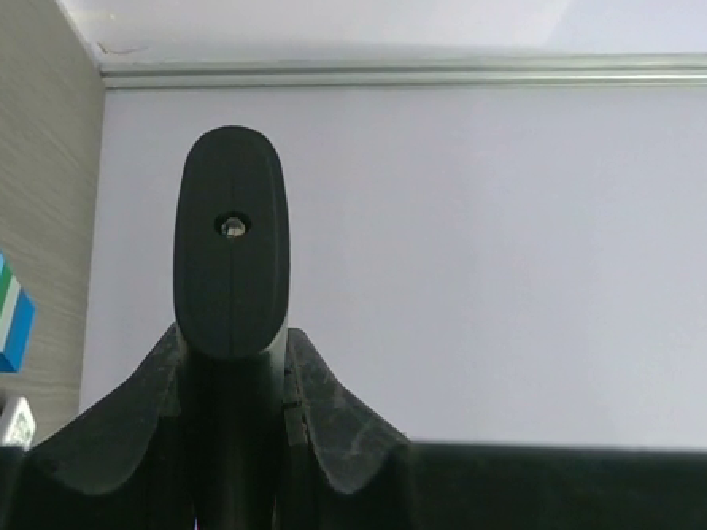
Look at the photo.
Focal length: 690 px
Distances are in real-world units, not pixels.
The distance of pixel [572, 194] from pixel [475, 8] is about 27.0 cm.
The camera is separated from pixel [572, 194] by 93.4 cm.
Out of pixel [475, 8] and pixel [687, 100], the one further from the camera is pixel [687, 100].
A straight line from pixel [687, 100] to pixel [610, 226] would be 20.6 cm long.
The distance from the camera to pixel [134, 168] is 89.4 cm.
